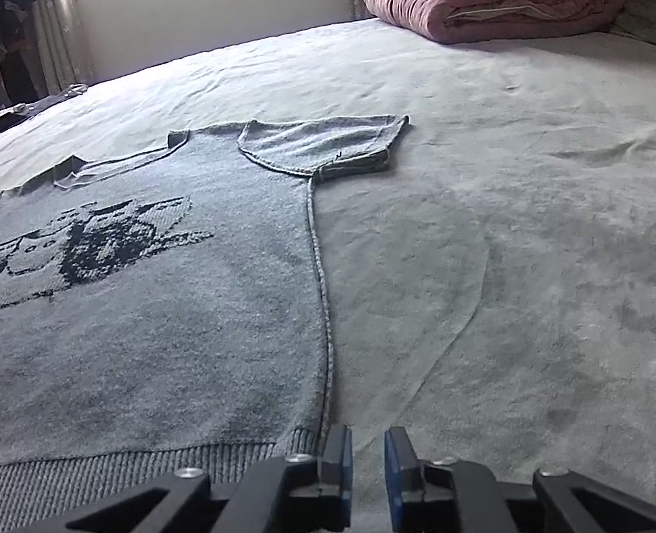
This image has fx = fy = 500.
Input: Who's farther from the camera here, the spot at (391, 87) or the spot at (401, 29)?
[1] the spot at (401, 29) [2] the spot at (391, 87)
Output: 1
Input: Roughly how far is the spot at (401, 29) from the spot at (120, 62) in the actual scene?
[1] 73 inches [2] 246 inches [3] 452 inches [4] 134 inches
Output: 1
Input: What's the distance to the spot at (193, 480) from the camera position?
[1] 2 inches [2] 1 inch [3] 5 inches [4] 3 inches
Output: 4
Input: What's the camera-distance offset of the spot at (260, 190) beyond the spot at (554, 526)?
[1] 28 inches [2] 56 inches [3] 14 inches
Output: 3
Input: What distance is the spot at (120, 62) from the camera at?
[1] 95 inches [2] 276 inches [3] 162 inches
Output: 1
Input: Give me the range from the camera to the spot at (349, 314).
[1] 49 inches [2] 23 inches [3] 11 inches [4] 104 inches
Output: 3
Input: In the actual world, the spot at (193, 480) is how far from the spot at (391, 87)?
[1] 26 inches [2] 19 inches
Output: 1
